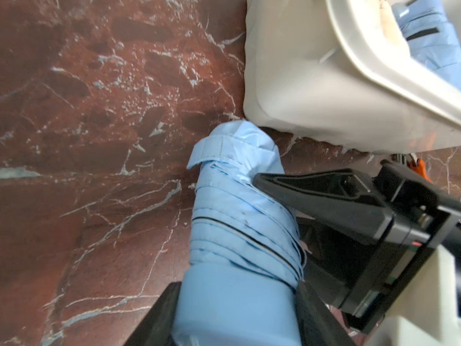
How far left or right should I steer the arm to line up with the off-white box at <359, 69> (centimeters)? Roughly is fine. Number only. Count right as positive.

+6

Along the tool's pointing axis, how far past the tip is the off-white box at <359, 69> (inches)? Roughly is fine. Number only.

2

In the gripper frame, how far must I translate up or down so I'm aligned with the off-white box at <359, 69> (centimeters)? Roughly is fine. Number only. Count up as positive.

+8

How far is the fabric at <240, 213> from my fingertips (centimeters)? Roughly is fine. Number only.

4

